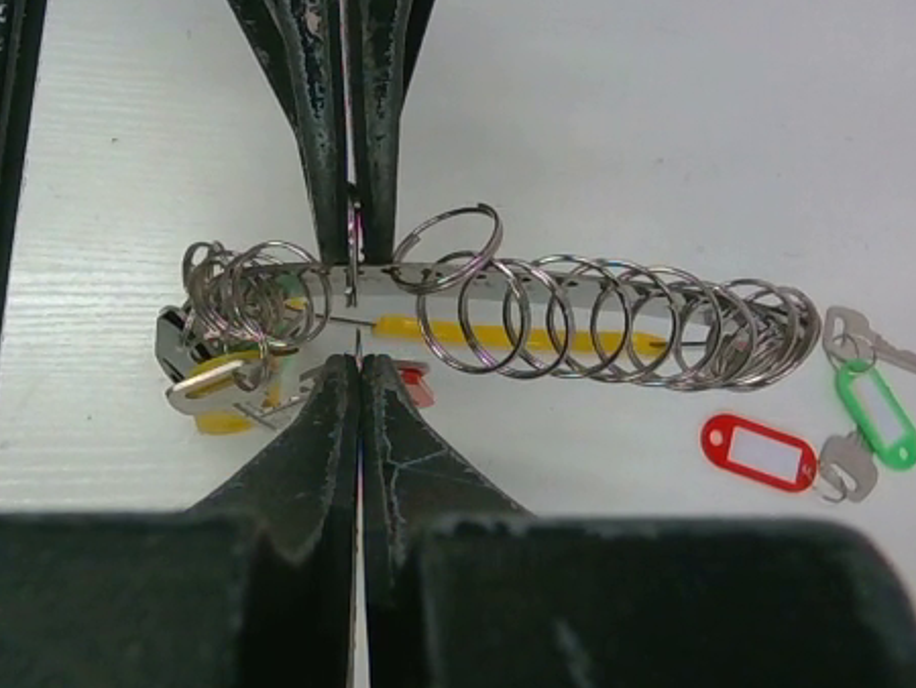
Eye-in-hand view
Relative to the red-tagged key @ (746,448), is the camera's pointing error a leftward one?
Yes
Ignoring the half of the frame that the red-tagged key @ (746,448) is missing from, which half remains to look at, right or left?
Right
